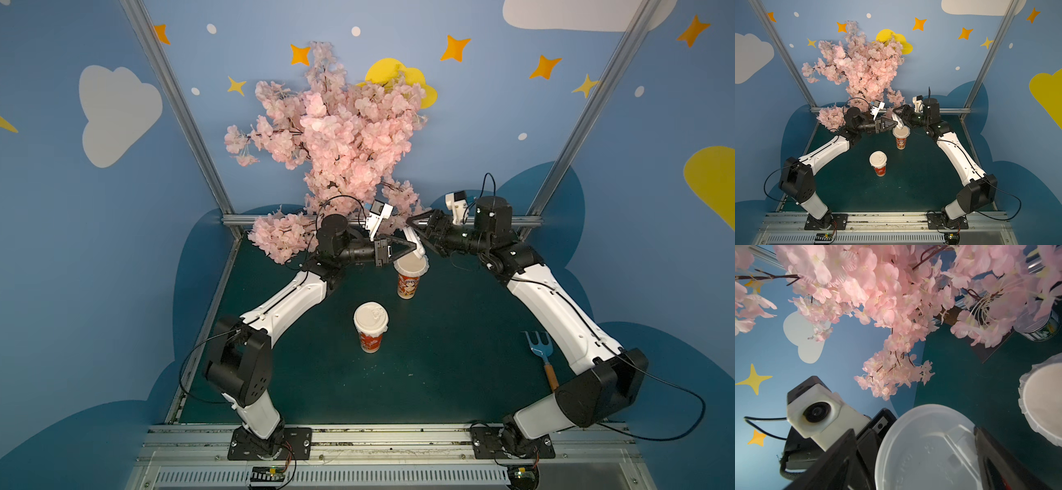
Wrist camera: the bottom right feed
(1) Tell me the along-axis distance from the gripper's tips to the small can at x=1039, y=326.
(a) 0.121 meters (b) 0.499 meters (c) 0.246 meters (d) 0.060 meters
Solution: (c) 0.246 meters
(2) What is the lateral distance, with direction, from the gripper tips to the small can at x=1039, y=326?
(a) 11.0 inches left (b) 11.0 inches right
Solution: (b) 11.0 inches right
